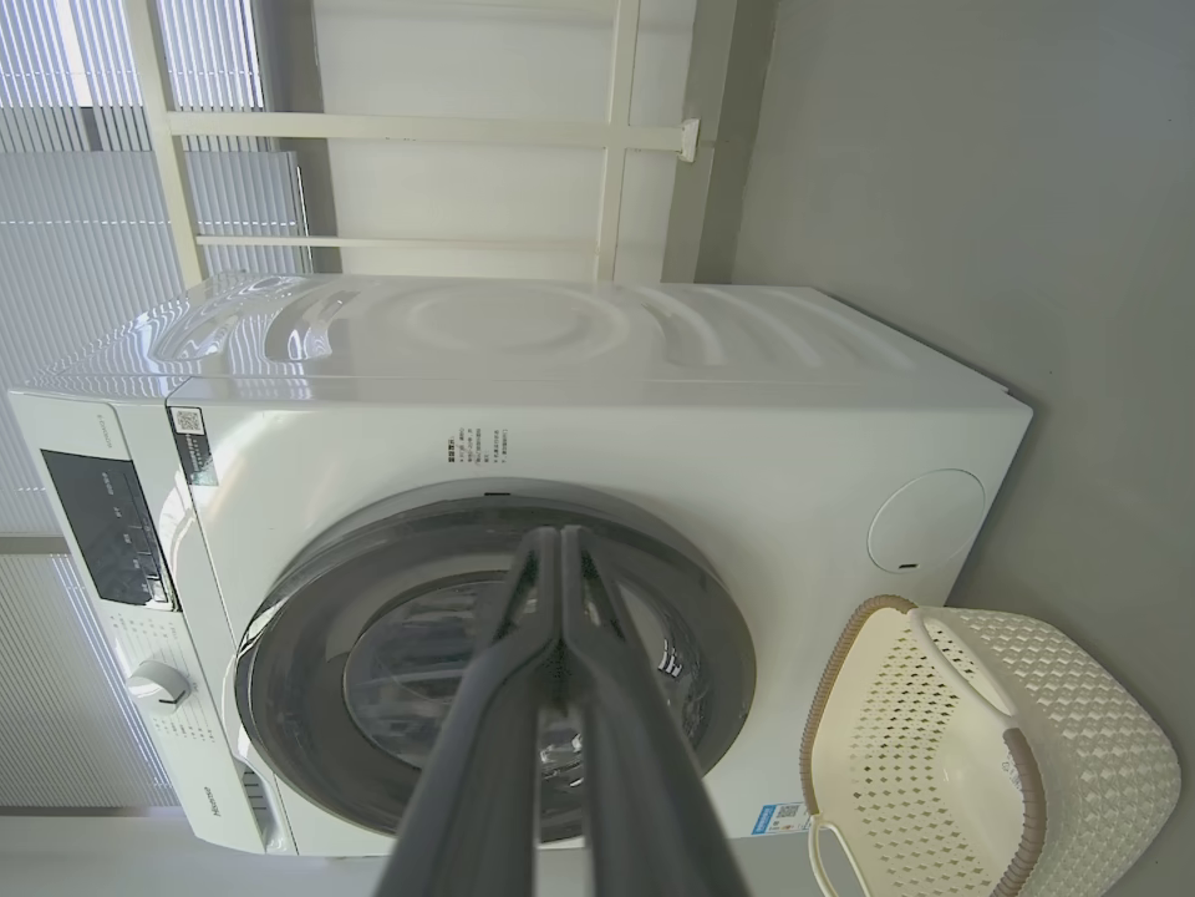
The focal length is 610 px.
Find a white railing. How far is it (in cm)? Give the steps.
Position in the image: (616, 135)
Endpoints: (151, 143), (696, 143)
Span in the image = 696 − 151 = 545 px
Physical span ≈ 86.9 cm
Depth = focal length × physical span ÷ span in the image = 610 × 86.9 ÷ 545 = 97.3 cm
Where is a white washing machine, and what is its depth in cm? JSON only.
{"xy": [311, 444], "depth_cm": 41.1}
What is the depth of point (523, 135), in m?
1.036
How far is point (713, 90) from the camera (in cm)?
101.2
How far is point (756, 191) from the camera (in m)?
1.017
